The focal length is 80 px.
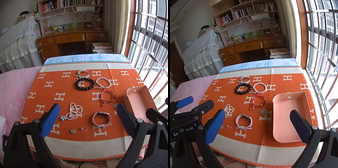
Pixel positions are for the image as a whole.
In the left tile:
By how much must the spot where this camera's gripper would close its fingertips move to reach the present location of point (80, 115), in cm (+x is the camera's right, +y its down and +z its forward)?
(-2.3, 9.6, 16.5)

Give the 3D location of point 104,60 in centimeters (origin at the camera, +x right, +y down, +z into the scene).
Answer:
(14.7, -16.5, 53.6)

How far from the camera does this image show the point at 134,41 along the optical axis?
727 mm

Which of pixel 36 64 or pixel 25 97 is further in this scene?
pixel 36 64

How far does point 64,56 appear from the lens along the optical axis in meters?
0.620

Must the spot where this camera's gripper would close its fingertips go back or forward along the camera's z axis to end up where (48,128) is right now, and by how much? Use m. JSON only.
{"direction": "back", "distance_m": 0.054}

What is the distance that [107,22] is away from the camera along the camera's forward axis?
97.7cm

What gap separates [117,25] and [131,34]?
11.09 inches

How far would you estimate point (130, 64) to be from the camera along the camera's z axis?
19.42 inches

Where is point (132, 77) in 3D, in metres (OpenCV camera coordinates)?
(0.290, -0.038, 0.409)

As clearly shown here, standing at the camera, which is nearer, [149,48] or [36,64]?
[149,48]

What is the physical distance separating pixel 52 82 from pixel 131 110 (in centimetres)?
41.2

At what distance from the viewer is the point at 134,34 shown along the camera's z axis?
0.707 metres

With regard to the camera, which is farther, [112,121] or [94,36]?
[94,36]

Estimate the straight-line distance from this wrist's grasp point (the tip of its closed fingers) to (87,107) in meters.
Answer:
0.200

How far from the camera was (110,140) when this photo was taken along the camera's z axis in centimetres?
21.8

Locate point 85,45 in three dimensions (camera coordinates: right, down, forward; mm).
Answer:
(24, -631, 1185)

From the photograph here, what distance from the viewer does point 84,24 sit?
1.319 meters

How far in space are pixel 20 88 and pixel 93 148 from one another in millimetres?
764

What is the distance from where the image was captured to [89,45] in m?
1.173

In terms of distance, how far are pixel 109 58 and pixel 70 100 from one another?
0.425 metres

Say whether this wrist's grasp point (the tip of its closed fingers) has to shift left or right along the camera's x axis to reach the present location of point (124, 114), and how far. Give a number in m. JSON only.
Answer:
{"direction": "right", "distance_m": 0.043}

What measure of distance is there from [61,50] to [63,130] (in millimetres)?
1389

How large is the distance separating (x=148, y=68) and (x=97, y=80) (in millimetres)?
1674

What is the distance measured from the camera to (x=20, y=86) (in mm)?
597

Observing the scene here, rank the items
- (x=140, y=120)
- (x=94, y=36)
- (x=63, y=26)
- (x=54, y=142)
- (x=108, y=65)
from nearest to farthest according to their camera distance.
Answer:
(x=140, y=120)
(x=54, y=142)
(x=108, y=65)
(x=94, y=36)
(x=63, y=26)

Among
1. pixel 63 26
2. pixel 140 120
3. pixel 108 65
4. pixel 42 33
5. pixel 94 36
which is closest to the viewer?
pixel 140 120
